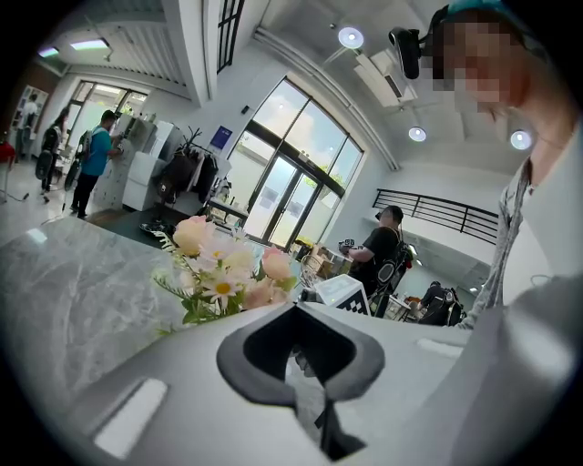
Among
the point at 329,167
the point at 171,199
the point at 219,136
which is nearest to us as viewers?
the point at 171,199

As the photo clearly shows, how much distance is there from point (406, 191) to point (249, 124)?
16.155 feet

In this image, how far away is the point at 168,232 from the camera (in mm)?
1545

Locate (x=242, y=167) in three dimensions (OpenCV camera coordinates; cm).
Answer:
(-118.7, -157.4, 296.4)

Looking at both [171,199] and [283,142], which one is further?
[283,142]

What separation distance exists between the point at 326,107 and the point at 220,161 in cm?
332.3

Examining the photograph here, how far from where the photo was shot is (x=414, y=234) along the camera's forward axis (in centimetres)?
310.9

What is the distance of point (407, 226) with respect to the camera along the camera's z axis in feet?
10.925

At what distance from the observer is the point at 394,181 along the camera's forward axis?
4024mm

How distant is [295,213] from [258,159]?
1.719 metres

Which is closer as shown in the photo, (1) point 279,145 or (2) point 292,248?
(1) point 279,145

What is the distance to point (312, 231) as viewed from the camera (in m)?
4.219

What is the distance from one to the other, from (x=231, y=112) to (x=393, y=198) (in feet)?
16.891

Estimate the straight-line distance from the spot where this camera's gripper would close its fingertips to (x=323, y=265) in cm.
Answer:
359.0

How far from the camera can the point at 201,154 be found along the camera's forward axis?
2.109m

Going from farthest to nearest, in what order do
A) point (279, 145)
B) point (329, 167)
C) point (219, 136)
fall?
point (329, 167) > point (279, 145) > point (219, 136)

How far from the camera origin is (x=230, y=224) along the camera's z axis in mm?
2489

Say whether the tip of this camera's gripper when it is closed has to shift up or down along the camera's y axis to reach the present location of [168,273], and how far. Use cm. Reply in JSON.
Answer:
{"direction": "down", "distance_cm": 8.3}

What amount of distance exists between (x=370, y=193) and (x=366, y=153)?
1389mm

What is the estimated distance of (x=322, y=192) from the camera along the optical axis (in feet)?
12.980

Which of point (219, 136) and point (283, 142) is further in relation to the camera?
point (283, 142)

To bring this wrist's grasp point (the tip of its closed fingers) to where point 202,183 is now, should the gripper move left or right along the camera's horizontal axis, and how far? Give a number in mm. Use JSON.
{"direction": "left", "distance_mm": 1733}

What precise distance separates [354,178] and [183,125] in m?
4.725

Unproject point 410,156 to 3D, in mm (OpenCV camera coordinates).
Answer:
(4191, -2776, 3646)

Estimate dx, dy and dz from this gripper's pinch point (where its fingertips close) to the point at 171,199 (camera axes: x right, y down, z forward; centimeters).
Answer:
(-200.1, -60.9, 169.0)

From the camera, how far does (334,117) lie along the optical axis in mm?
3312

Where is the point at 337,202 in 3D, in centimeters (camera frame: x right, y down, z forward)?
(143.3, -100.2, 427.2)
